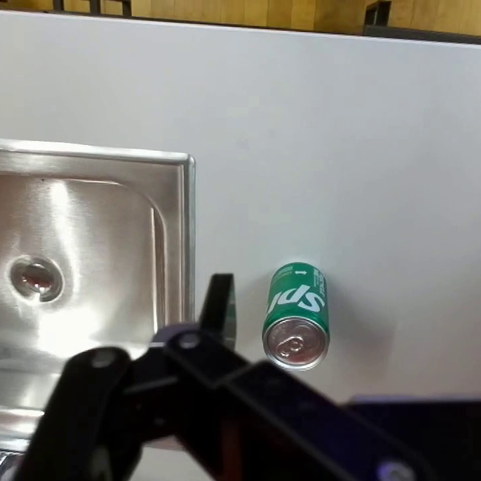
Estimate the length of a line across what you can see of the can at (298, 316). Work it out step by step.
True size ≈ 5.7 cm
Edges: (266, 316), (328, 316)
Size in the image = 328 - 266 = 62 px
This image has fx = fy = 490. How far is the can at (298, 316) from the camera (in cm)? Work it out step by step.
Distance = focal length · true size / size in the image = 490 · 5.7 / 62 = 45.0 cm
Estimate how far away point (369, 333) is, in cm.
51.8
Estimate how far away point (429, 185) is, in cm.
45.5
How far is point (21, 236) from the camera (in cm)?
57.0
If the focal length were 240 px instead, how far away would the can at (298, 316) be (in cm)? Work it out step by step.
Distance = focal length · true size / size in the image = 240 · 5.7 / 62 = 22.1 cm
